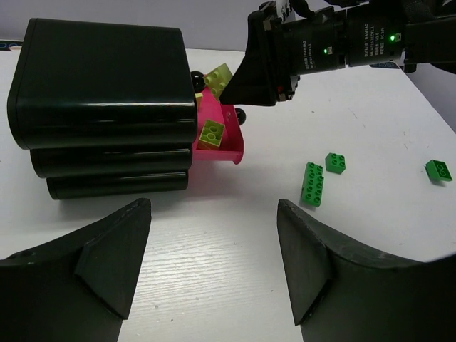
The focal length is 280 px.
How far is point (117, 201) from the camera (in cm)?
43.1
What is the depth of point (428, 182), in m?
0.587
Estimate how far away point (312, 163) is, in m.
0.537
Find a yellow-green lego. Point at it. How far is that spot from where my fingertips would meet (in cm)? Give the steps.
Where the fingertips would meet: pixel (212, 205), depth ≈ 14.9 cm
Yellow-green lego: pixel (212, 131), depth ≈ 43.3 cm
Forward = object depth − fingertip depth = 43.3 − 14.9 = 28.4 cm
Right of the fingertips ≈ -1.0 cm
Down from the fingertips ≈ -8.2 cm
Total distance = √(forward² + right² + down²) = √(28.4² + (-1.0)² + (-8.2)²) = 29.6 cm
